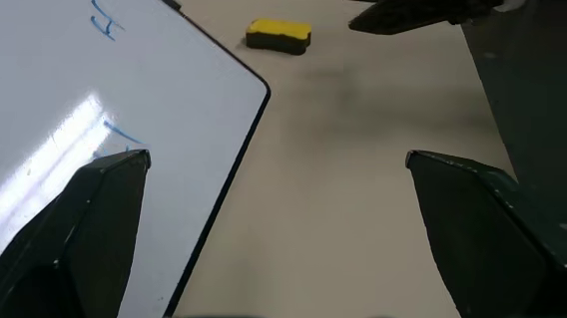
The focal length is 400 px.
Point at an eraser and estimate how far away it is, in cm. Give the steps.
Pixel: (278, 36)
Edges: (246, 32), (309, 40)
Apparent size = √((309 − 246)² + (40 − 32)²) = 64 px
Real size ≈ 7.1 cm
Depth = focal length × real size ÷ apparent size = 400 × 7.1 ÷ 64 = 44.4 cm
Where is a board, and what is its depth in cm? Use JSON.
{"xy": [47, 89], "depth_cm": 22.3}
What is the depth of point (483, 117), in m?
0.33
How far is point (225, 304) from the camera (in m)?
0.21
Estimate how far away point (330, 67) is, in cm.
39.9
